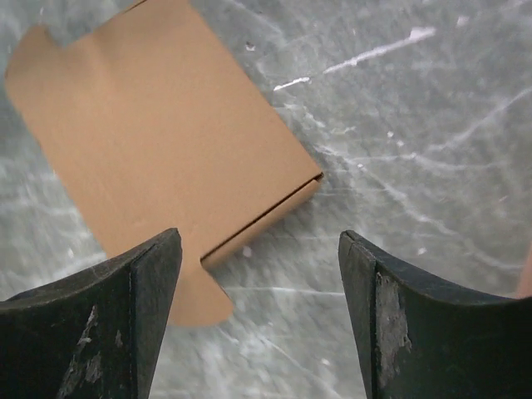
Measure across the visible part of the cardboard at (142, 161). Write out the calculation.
Real size ≈ 13.6 cm
Edge pixels: (81, 210), (248, 79)
Size in pixels = √((248 − 81)² + (210 − 79)²) = 212 px
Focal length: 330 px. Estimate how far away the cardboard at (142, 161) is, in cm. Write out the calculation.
Depth = focal length × real size ÷ size in pixels = 330 × 13.6 ÷ 212 = 21.2 cm
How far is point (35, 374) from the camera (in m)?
0.060
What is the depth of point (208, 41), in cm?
21.9
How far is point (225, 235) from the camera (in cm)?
19.4
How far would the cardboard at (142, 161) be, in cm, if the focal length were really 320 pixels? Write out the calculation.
Depth = focal length × real size ÷ size in pixels = 320 × 13.6 ÷ 212 = 20.5 cm
